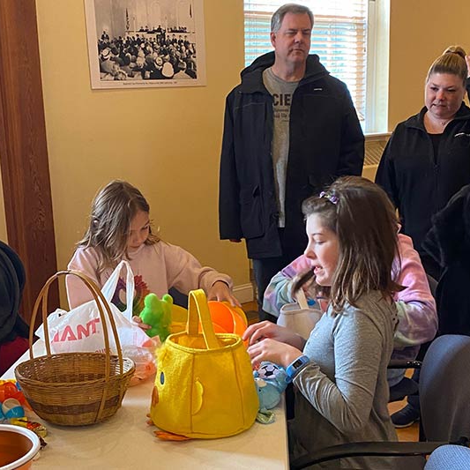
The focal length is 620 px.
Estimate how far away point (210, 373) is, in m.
1.173
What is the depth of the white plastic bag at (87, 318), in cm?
148.7
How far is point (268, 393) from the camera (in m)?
1.292
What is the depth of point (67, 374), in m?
1.229
